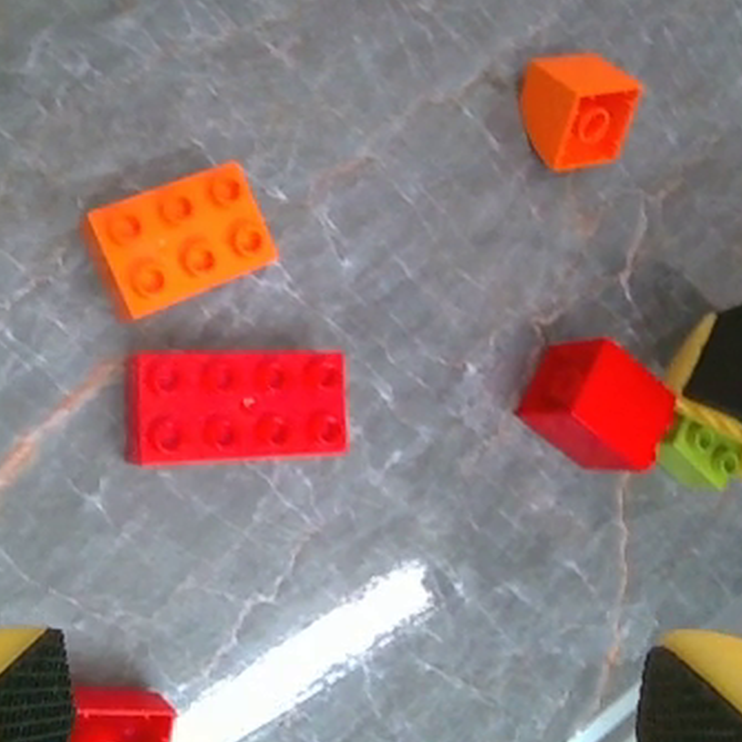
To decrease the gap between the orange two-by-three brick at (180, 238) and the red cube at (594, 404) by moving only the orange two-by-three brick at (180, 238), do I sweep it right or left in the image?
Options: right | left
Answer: right
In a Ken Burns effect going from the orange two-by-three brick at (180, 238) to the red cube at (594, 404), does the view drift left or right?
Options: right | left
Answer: right
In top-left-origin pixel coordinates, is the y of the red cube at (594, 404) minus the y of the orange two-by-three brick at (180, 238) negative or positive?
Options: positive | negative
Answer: positive
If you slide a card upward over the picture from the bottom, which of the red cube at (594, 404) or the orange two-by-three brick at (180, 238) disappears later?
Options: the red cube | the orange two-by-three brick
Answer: the orange two-by-three brick
